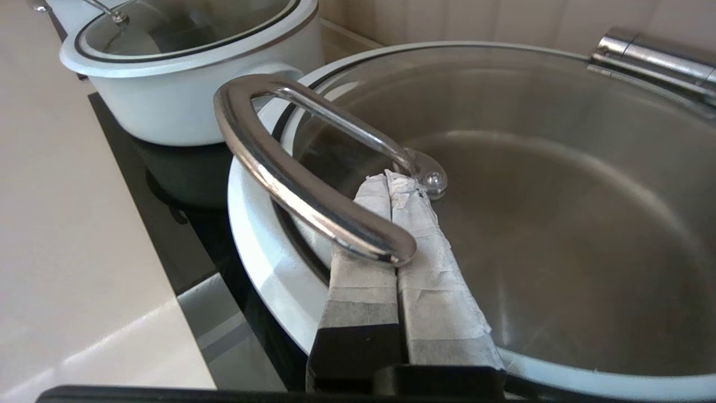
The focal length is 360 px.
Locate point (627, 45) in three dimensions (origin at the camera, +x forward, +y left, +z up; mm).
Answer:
(298, -226, 133)

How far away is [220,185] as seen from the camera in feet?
1.372

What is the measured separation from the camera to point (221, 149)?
46.6cm

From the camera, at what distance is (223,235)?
361mm

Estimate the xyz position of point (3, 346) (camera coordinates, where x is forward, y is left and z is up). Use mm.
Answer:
(294, 295, -119)

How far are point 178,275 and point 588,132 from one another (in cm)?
38.7

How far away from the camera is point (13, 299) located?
32.6 cm

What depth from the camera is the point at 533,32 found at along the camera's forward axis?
376 millimetres

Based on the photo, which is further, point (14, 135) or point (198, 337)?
point (14, 135)

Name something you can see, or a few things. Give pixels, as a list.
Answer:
- steel handle (296, 184)

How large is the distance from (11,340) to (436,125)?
1.347ft

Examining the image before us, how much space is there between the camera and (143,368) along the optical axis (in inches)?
10.63

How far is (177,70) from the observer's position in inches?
14.96

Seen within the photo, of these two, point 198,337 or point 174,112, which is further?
point 174,112

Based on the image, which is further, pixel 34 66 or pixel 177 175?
pixel 34 66

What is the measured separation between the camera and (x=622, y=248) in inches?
10.32

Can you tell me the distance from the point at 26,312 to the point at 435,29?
21.37 inches

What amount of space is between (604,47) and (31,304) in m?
0.560
